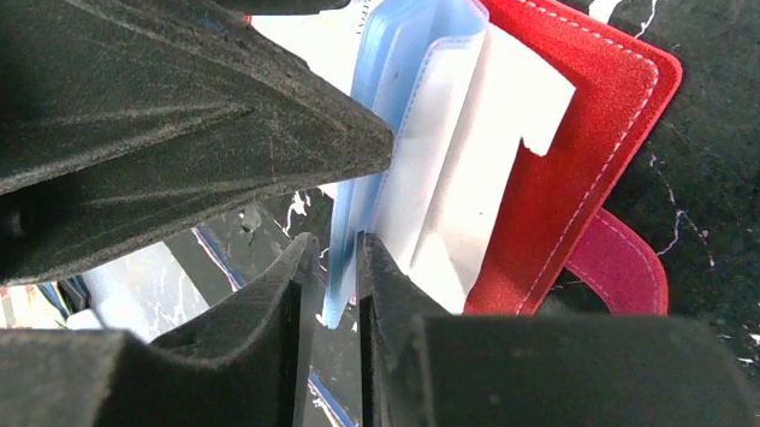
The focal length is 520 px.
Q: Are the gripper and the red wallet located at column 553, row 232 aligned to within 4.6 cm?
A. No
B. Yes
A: A. No
